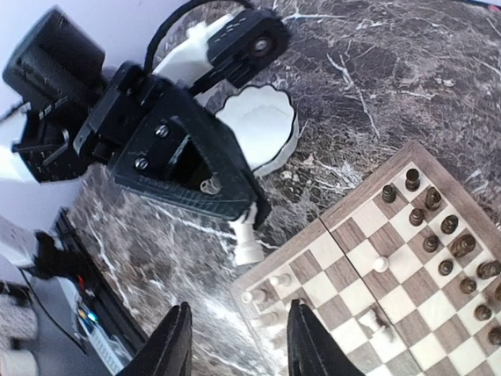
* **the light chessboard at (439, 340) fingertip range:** 252 millimetres
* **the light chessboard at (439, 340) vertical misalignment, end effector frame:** 154 millimetres down
